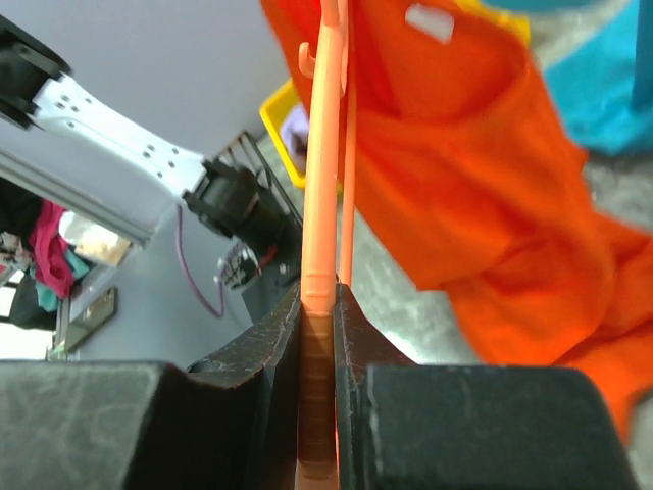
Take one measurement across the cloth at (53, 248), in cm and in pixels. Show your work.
Real span ≈ 6.4 cm
Edge pixels: (35, 251), (67, 247)
Apparent span = √((67 - 35)² + (251 - 247)²) = 32 px
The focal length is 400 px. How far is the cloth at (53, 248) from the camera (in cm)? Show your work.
Depth = focal length × real span / apparent span = 400 × 6.4 / 32 = 80.0 cm
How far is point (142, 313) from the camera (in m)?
0.701
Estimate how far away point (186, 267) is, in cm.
68.5
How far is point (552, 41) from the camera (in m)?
0.486
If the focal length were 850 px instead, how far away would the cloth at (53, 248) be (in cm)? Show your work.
Depth = focal length × real span / apparent span = 850 × 6.4 / 32 = 170.0 cm
